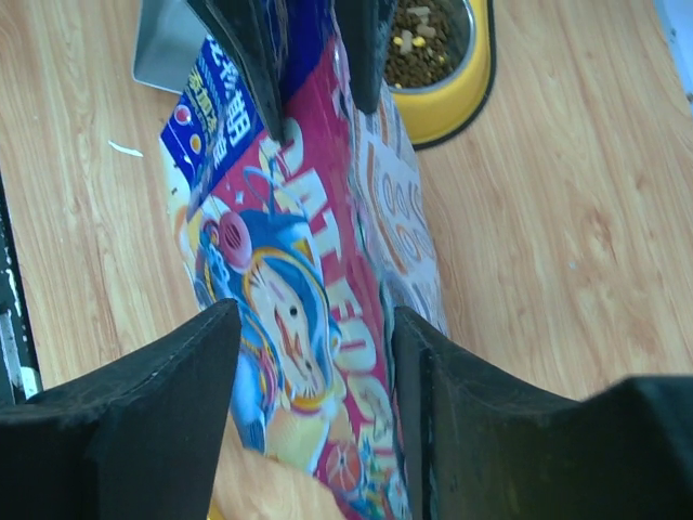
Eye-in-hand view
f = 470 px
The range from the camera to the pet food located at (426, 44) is 0.458 meters.
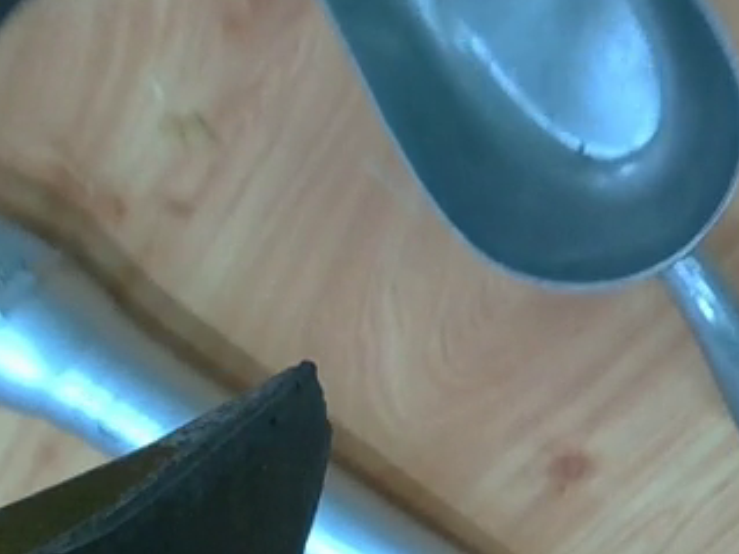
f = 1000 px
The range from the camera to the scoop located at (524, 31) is 0.239 meters.
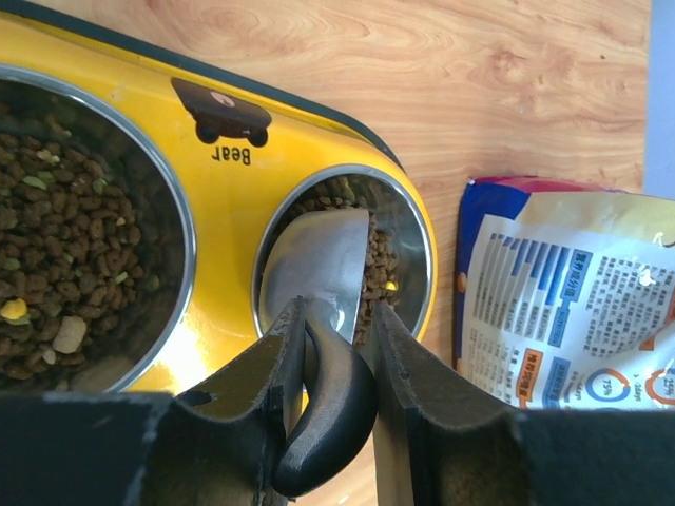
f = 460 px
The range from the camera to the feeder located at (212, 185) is 0.215 meters.
